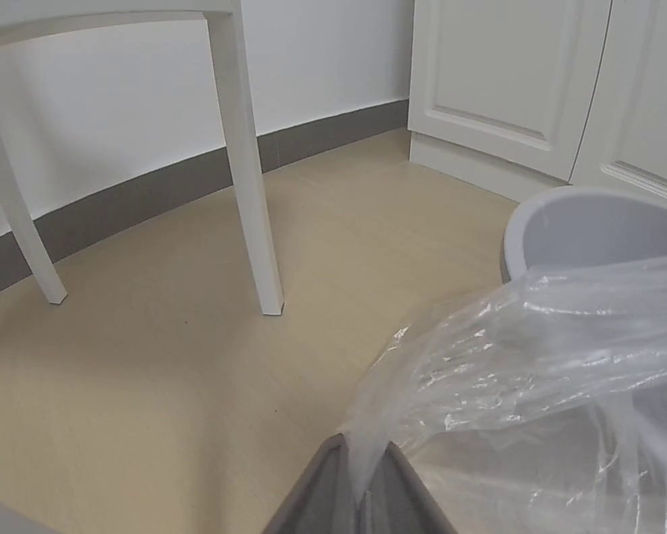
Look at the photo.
depth excess of the point at 61,59 over the point at 528,240: 9.7 in
the point at 645,60 range from camera: 14.5 in
viewer distance to the point at 311,365: 15.5 in
range to the point at 484,244: 22.4 in
